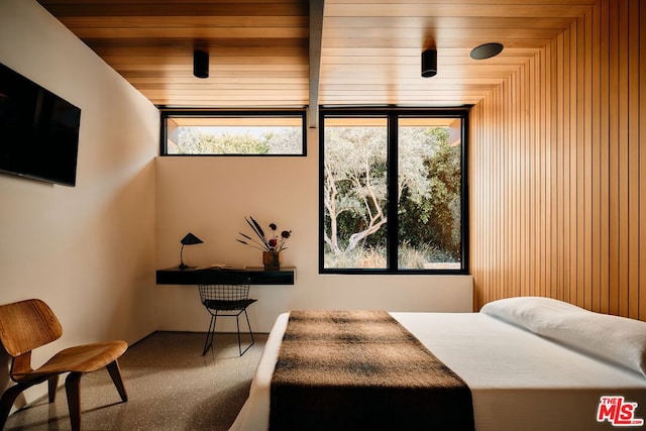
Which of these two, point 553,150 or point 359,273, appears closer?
point 553,150

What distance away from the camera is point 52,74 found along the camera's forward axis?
2.67 metres

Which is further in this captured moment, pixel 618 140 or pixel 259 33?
pixel 259 33

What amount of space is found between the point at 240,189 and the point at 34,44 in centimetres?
238

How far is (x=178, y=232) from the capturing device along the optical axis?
450 cm

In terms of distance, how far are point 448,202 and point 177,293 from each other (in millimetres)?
3552

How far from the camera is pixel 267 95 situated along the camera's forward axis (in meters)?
4.14

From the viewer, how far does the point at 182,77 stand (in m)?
3.63

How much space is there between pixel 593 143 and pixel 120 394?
3707mm

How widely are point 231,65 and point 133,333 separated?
2.95 meters

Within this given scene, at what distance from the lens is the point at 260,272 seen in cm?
404

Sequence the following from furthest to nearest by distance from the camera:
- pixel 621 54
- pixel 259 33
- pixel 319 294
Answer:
1. pixel 319 294
2. pixel 259 33
3. pixel 621 54

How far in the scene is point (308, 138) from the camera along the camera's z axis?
4496 millimetres

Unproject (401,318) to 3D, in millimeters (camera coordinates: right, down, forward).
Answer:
(614, 809, 2838)

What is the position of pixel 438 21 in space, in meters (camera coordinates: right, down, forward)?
(0.85, -1.43, 2.67)

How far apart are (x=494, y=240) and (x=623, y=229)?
166 cm

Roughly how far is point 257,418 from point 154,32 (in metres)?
2.83

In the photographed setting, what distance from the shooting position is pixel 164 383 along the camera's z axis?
9.45ft

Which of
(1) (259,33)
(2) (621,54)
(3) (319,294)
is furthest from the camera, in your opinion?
(3) (319,294)

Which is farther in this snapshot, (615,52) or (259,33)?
(259,33)

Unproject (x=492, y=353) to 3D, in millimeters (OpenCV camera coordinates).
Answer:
(937, 766, 2002)

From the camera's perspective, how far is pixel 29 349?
223cm

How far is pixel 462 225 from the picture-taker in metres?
4.54
